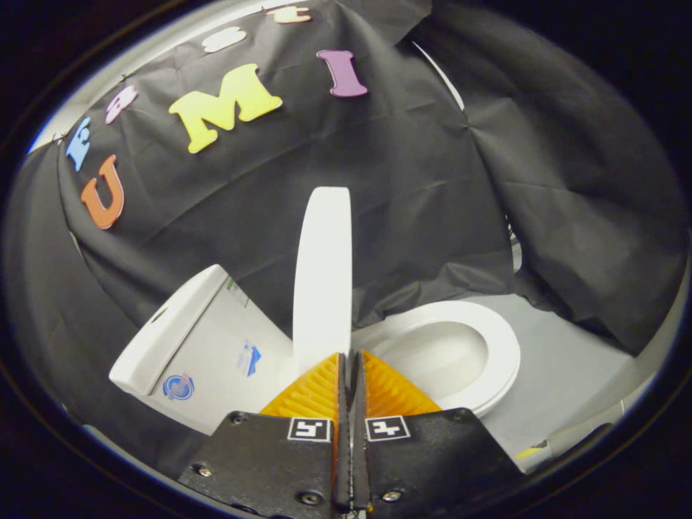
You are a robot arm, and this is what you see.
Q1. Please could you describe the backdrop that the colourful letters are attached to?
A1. Wrinkled black sheeting

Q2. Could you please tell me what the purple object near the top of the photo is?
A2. A letter I

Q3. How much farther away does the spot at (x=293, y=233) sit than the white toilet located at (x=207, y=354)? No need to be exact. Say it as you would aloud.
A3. sixty-five centimetres

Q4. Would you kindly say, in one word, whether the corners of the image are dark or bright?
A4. Dark

